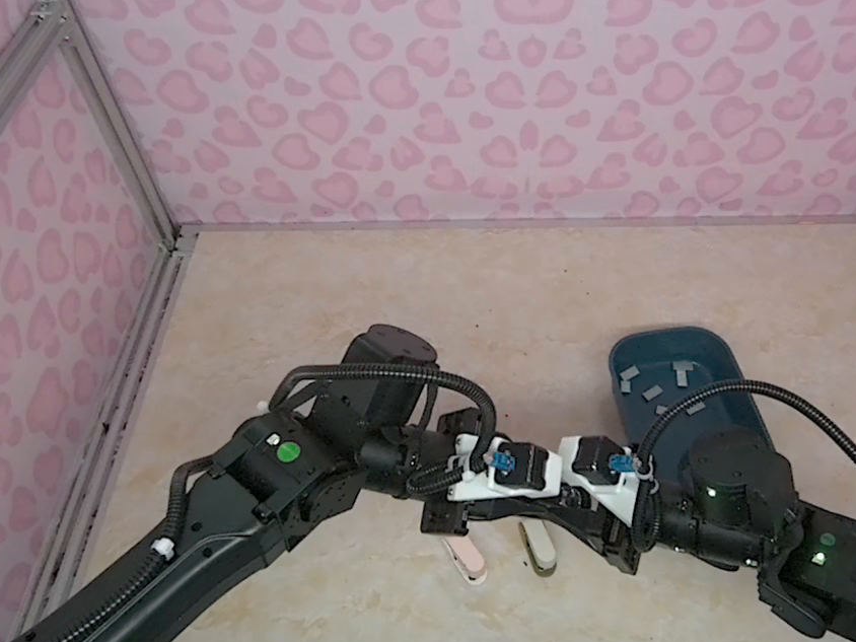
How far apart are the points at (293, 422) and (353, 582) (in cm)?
41.2
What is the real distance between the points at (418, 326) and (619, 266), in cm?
32.8
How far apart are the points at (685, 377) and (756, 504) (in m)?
0.490
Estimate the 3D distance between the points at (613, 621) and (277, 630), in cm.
37.3
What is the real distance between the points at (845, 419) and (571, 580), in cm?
43.1
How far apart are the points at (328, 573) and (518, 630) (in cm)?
22.8
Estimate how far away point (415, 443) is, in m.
0.596
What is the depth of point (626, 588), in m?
0.866
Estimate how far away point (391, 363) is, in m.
0.543
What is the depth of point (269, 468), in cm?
50.7
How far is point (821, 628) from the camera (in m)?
0.553
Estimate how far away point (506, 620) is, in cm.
84.7
